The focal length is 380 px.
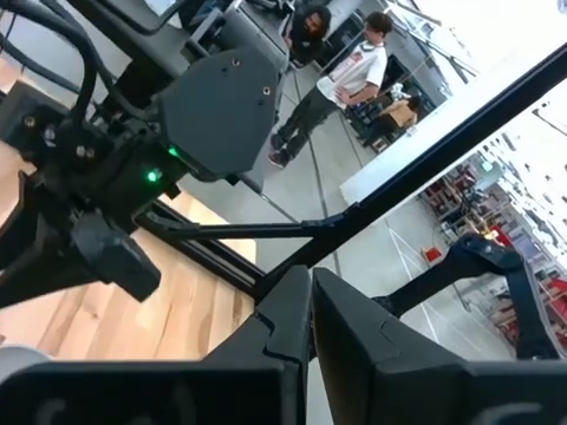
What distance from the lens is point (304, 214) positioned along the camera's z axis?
3.309m

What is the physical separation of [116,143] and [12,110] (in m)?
0.060

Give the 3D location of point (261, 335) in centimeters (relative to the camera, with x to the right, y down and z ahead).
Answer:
(-0.4, 2.1, 6.5)

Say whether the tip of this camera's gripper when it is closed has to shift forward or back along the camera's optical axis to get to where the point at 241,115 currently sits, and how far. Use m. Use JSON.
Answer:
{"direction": "forward", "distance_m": 0.116}

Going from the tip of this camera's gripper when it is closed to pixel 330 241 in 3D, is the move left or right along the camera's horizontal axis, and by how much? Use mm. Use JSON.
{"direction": "right", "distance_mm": 76}

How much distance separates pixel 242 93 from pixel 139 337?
1.454 ft

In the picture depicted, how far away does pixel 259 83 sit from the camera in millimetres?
226

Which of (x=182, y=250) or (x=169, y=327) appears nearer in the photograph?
(x=169, y=327)

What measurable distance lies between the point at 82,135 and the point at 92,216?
51mm

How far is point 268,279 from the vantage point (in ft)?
2.527

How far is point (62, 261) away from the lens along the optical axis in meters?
0.235

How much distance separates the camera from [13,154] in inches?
23.12

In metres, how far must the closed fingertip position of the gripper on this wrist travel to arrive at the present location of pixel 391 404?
0.059

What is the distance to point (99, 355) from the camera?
0.480 meters

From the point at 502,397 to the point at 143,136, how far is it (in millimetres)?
257

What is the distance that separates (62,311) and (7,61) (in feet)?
1.700

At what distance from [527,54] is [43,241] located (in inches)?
164.17

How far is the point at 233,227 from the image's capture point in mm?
698

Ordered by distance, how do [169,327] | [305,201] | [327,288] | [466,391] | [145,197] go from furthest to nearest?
[305,201] → [169,327] → [145,197] → [327,288] → [466,391]

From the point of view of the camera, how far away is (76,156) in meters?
0.235

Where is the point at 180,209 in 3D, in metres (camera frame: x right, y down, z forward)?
(-0.212, -0.006, 0.780)

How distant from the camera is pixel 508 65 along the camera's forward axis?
3476 millimetres

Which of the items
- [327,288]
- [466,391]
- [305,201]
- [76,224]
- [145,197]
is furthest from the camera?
[305,201]

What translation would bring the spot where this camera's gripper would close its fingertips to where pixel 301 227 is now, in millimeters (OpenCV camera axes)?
(24, 7, 582)

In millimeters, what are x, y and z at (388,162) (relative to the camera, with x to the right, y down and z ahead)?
(1091, -525, 4030)

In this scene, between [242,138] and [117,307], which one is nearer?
[242,138]

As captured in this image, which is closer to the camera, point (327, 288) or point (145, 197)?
point (327, 288)
